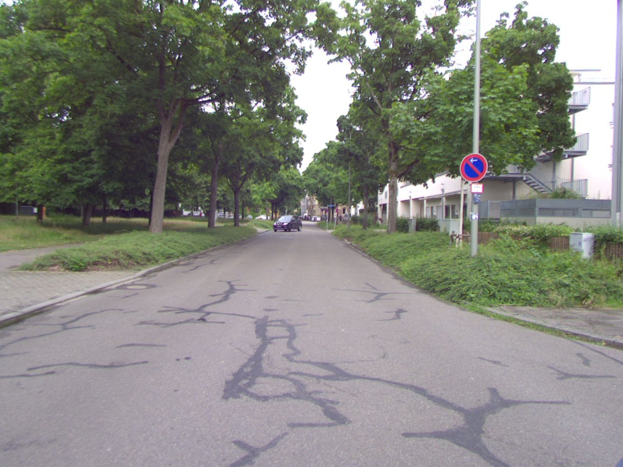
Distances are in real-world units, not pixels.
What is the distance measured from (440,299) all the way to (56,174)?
18746 mm

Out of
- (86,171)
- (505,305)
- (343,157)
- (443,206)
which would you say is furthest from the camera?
(443,206)

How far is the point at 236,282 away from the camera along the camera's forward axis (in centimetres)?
1031

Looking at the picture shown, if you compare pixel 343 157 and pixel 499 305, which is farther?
pixel 343 157

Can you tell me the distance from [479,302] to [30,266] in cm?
1001

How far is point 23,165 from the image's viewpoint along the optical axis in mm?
21629

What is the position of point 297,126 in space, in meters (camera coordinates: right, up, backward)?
(-0.93, 6.54, -29.44)

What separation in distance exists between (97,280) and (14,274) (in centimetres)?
201

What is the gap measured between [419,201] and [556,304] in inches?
1843

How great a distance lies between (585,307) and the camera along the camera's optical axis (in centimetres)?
836

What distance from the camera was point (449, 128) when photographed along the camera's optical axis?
13.9 metres

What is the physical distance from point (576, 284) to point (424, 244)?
723cm

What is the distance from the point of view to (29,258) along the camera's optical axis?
42.4 feet

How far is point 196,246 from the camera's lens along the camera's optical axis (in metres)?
18.4

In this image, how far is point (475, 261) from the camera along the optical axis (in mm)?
10004

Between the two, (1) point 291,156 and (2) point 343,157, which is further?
(1) point 291,156

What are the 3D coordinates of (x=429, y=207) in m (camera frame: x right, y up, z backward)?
(11.43, 2.46, -46.93)

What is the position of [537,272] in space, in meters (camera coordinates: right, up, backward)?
(4.28, -0.70, -9.40)

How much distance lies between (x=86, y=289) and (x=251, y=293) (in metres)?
3.28

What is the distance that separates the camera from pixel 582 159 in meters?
34.8

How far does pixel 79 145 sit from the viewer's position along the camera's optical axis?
2182 cm

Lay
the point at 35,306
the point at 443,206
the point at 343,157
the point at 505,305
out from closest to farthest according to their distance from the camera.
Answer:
1. the point at 35,306
2. the point at 505,305
3. the point at 343,157
4. the point at 443,206
